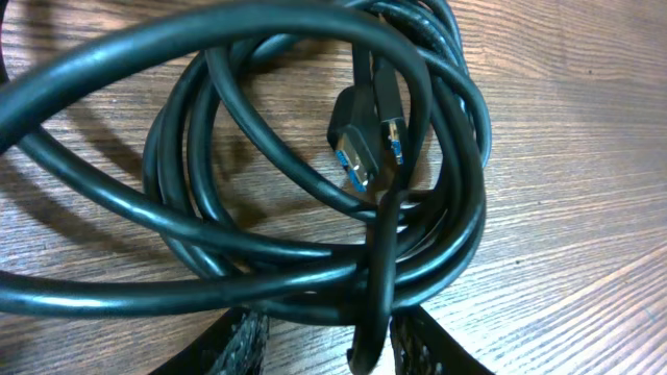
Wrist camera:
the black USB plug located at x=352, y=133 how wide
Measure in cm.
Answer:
1.6 cm
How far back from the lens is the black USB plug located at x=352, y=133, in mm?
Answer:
96 mm
